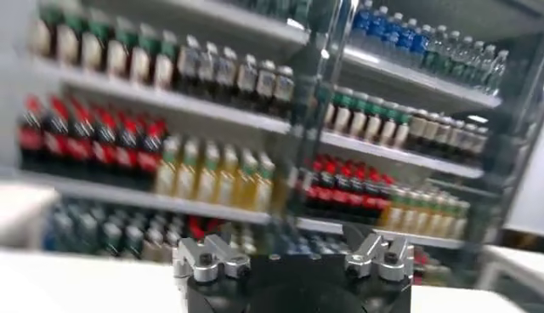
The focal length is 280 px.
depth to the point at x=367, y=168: 1.3 meters
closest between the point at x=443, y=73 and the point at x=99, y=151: the point at x=99, y=151
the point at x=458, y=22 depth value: 1.3 meters
